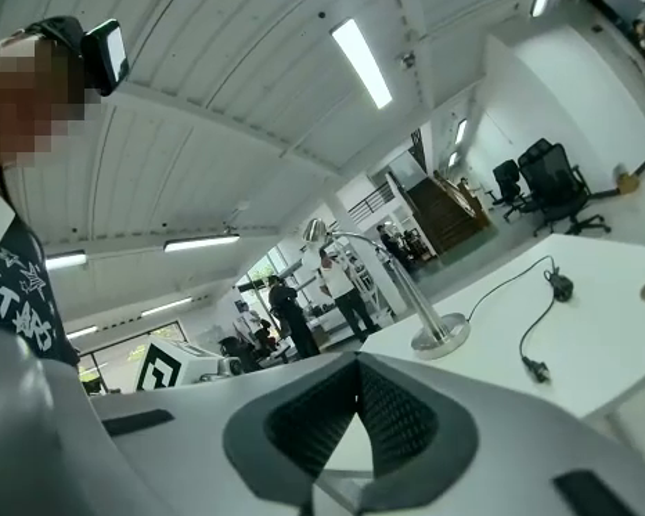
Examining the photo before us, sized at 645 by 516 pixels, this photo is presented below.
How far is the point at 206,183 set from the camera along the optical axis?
2.437 m

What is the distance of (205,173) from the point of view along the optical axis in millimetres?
2284

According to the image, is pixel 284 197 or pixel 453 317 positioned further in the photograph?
pixel 284 197

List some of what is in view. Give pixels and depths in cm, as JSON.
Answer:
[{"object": "lamp", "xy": [440, 339], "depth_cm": 40.1}]

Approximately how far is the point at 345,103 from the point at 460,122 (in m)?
3.047

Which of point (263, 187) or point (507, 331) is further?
point (263, 187)

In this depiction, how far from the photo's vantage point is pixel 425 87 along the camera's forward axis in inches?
89.62

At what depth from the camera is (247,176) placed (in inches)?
107.58

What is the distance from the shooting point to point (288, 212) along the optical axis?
4450mm

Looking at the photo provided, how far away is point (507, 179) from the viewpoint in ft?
9.723

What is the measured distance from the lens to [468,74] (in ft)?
7.367

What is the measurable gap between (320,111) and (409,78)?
136.4 cm

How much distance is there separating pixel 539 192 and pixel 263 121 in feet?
11.034

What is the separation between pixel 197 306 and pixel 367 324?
441.7 centimetres

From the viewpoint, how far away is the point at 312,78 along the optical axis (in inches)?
68.28

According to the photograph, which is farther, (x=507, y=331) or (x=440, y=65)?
(x=440, y=65)

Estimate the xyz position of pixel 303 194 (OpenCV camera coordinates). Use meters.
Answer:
(-0.386, -1.252, 4.047)

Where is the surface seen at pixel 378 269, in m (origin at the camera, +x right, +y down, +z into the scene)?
(1.022, 0.207, 3.724)
